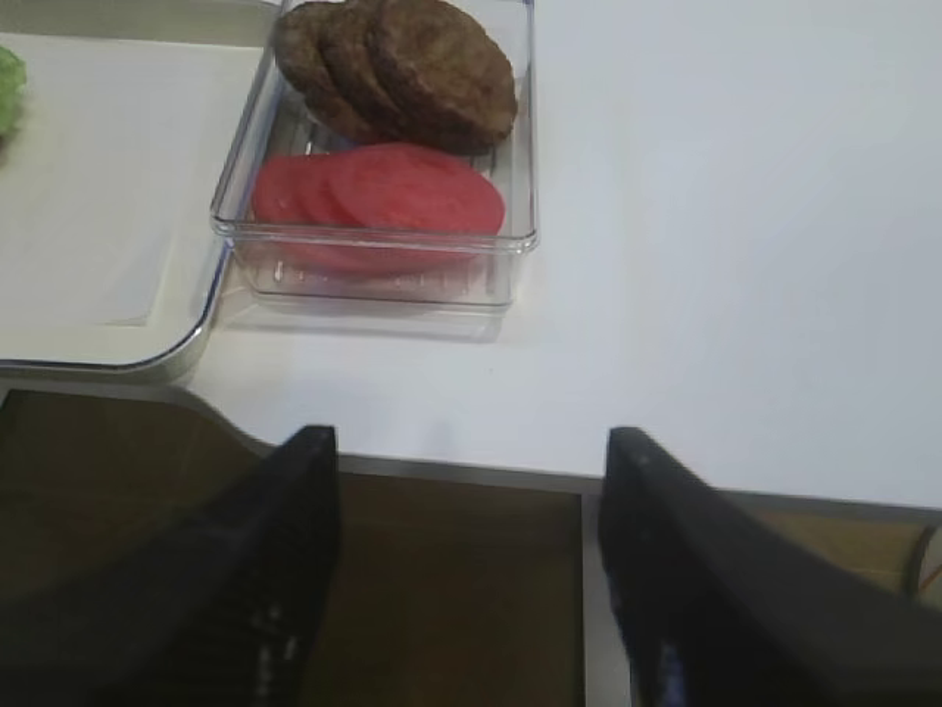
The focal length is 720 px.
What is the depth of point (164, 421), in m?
1.153
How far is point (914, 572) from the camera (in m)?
1.085
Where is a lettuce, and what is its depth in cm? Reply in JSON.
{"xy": [11, 65], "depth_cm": 35.9}
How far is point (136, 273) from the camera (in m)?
0.327
